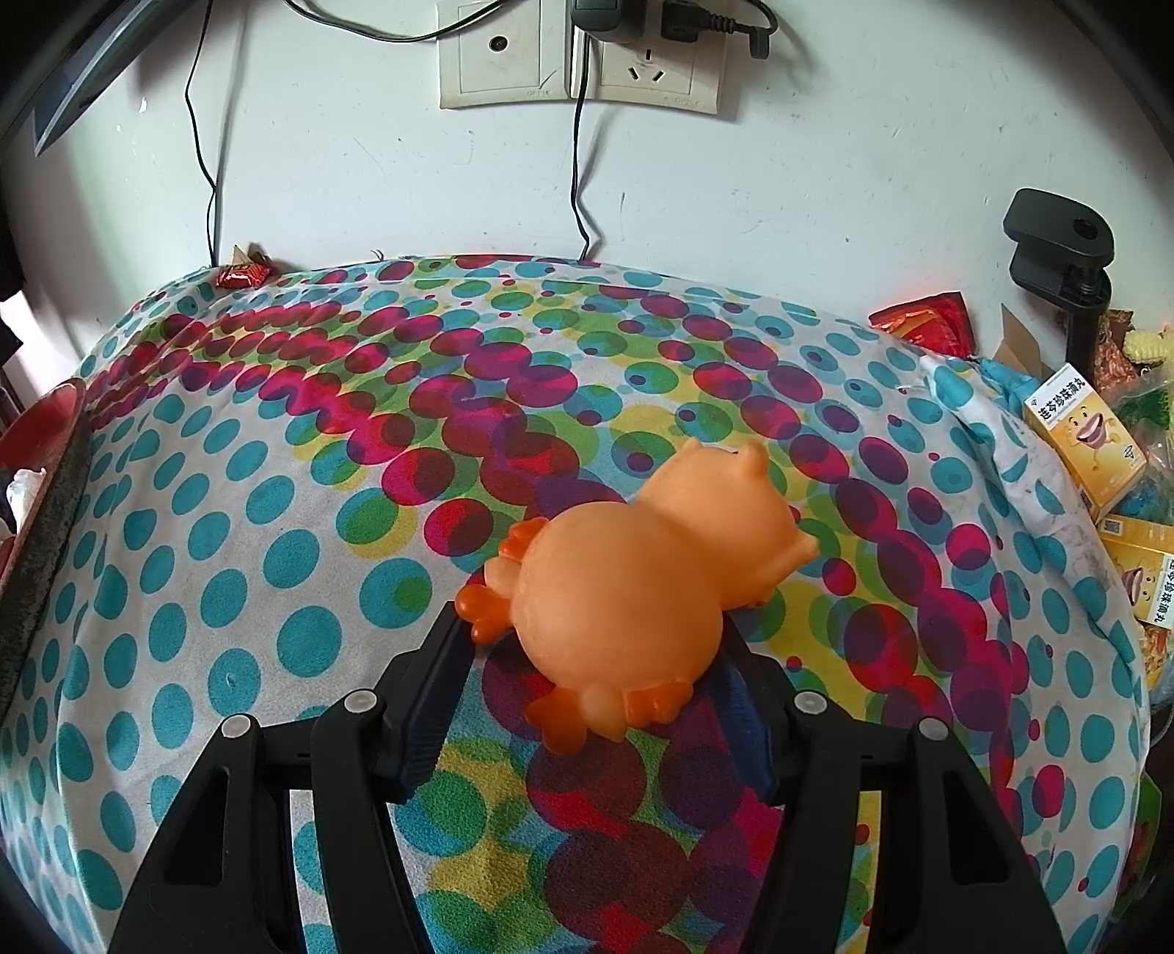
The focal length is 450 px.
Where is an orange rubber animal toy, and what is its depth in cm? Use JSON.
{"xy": [613, 597], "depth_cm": 8.6}
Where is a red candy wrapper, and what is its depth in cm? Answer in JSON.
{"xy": [935, 323], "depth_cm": 22.5}
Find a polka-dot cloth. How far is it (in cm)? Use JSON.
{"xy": [315, 452], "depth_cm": 16.8}
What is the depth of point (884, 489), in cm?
16.2
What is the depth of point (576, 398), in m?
0.19
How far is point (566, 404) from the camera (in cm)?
18.6
